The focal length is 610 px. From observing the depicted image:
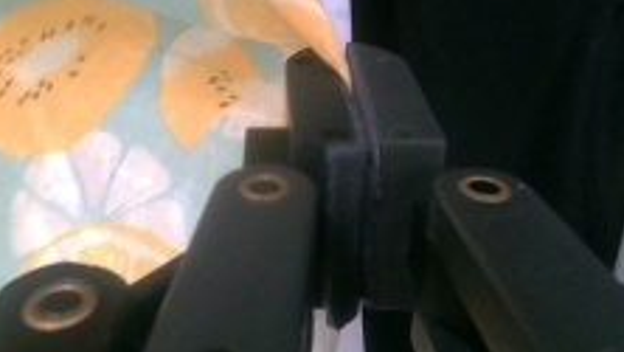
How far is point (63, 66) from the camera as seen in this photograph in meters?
0.171

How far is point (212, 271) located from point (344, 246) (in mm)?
31

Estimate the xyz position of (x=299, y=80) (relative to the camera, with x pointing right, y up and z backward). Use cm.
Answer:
(-0.2, 1.8, -11.3)

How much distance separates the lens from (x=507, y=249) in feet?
0.233

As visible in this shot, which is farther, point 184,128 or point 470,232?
point 184,128

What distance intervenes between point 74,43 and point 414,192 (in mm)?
125

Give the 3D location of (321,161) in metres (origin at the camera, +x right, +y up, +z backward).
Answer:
(0.001, 0.002, -0.090)

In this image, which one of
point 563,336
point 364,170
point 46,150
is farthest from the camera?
point 46,150

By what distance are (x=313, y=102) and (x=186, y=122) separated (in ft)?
0.252

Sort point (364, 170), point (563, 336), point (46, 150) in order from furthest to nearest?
point (46, 150), point (364, 170), point (563, 336)

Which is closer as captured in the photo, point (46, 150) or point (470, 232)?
point (470, 232)

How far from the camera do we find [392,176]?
0.091 metres

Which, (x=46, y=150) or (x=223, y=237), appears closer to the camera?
(x=223, y=237)

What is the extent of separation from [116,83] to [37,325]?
0.400 ft

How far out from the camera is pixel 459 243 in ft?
0.246

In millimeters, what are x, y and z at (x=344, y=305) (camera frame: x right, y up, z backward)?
(5, -20, -96)

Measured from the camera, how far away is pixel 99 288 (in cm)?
6.6

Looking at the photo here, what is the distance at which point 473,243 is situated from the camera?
0.072 meters

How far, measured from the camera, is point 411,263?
94 mm

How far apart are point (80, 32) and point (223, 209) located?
0.122 meters

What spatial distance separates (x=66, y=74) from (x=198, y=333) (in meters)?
0.134

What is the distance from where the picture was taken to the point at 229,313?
0.201ft

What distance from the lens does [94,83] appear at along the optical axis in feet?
0.562
